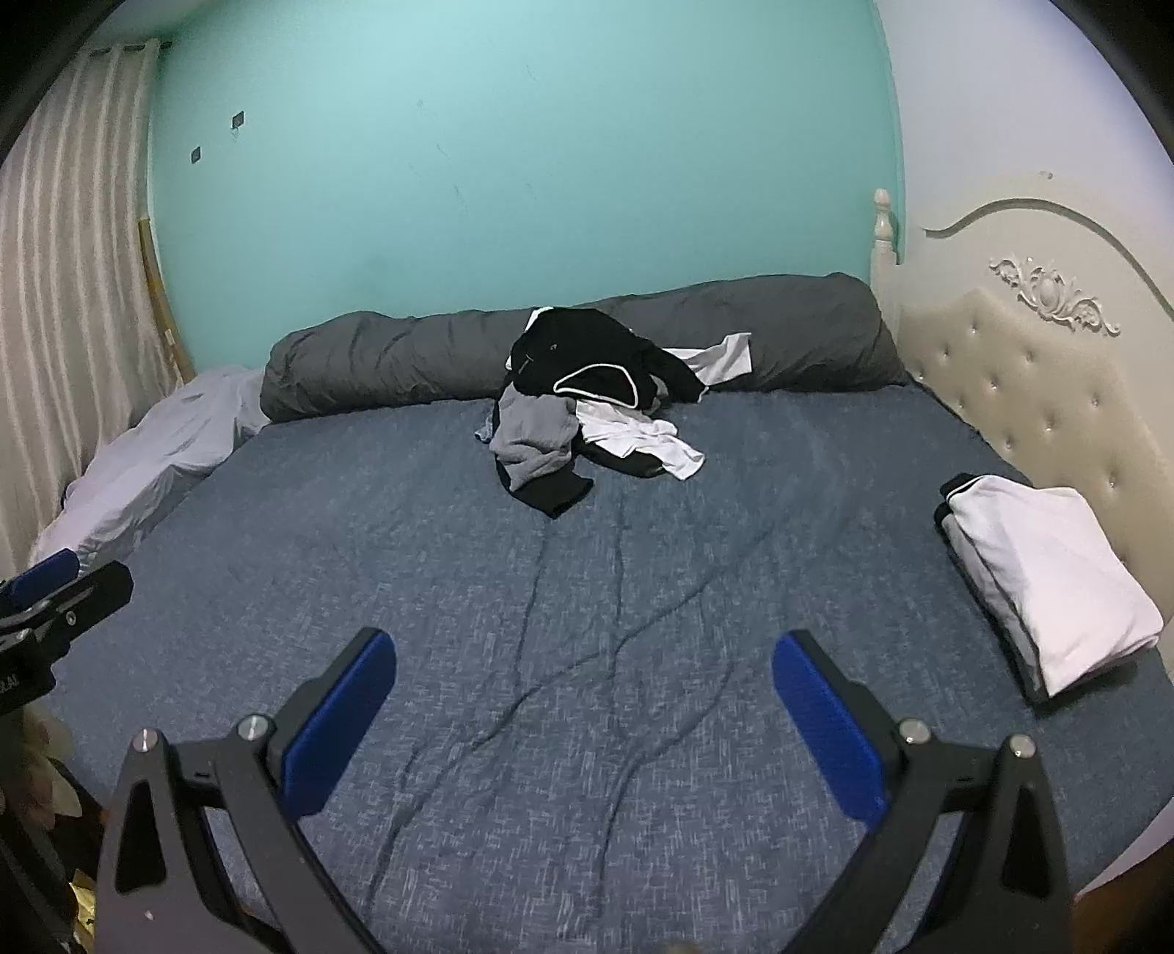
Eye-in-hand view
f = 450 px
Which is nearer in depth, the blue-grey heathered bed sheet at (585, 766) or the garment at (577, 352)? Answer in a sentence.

In the depth comparison of the blue-grey heathered bed sheet at (585, 766) and the garment at (577, 352), the closer one is the blue-grey heathered bed sheet.

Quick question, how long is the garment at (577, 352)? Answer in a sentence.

In real life, the garment at (577, 352) is about 41.2 cm long.

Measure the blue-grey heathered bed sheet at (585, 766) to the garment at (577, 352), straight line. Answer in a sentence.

The vector from the blue-grey heathered bed sheet at (585, 766) to the garment at (577, 352) has a length of 77.4 cm.

